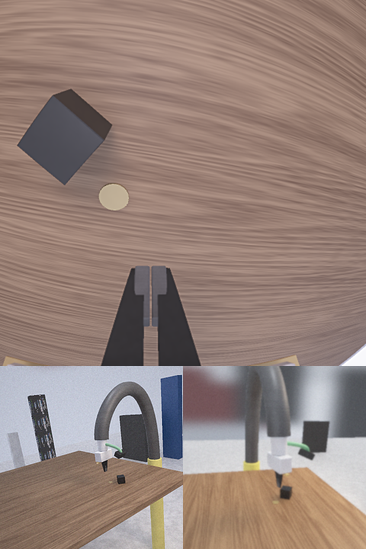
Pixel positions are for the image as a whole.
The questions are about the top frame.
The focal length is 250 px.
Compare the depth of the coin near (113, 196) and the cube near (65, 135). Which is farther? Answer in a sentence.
Of the pair the coin near (113, 196) and the cube near (65, 135), the one farther out is the coin.
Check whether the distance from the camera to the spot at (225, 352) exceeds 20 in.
Nope.
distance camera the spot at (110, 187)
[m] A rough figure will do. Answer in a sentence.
The z-distance from the camera to the spot at (110, 187) is 0.17 m.
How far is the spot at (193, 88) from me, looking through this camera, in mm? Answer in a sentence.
Measured from the camera, the spot at (193, 88) is 150 mm away.
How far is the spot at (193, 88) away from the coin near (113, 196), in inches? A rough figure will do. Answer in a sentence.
distance from the spot at (193, 88) to the coin near (113, 196) is roughly 4 in
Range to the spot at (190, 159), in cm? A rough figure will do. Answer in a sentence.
The range from the camera to the spot at (190, 159) is 17 cm.
